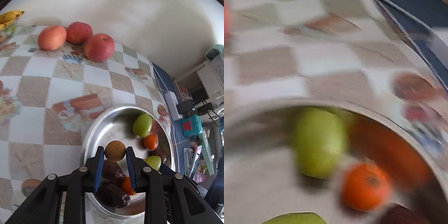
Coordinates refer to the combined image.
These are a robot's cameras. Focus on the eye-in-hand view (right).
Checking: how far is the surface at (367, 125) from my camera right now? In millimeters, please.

~199 mm.

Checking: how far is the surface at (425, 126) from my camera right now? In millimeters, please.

~234 mm.

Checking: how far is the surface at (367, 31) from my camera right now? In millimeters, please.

~333 mm.

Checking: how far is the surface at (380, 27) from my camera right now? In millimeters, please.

~344 mm.

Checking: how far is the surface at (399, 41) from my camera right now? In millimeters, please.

~326 mm.

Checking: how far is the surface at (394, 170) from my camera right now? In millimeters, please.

~194 mm.

